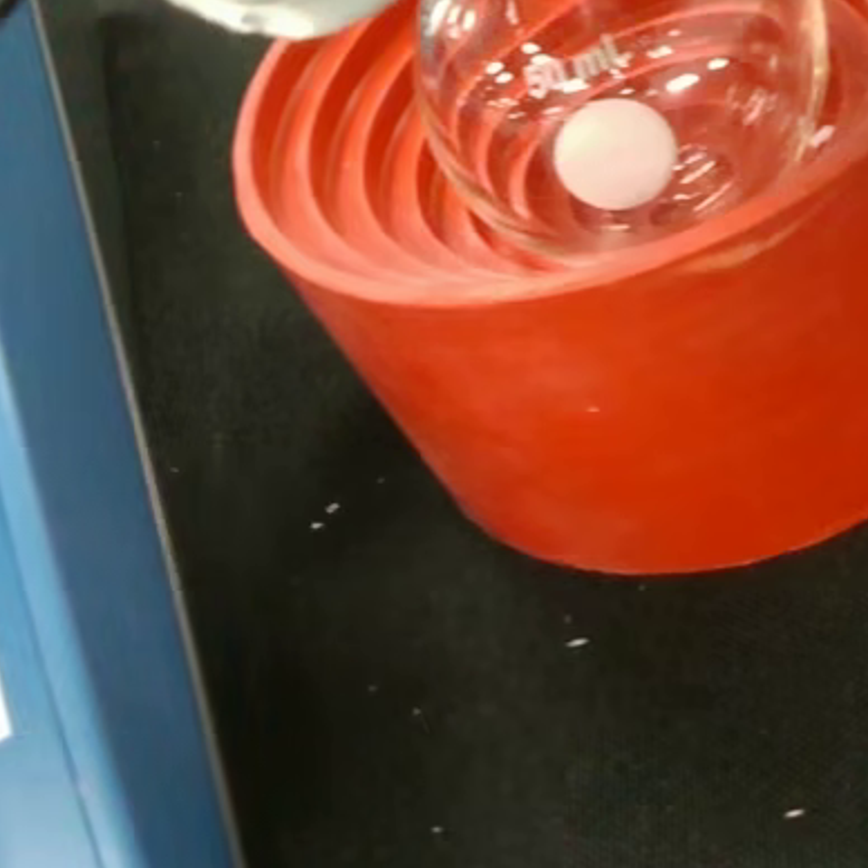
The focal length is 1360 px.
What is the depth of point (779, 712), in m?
0.148
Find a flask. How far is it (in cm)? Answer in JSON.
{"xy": [620, 43], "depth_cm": 14.7}
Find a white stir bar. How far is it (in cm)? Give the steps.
Pixel: (614, 153)
Edge pixels: (553, 154), (676, 154)
Span in pixels = 676 − 553 = 123 px
Actual span ≈ 1.3 cm
Depth = focal length × actual span ÷ span in pixels = 1360 × 1.3 ÷ 123 = 14.4 cm
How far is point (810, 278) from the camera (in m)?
0.131
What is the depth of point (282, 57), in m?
0.175
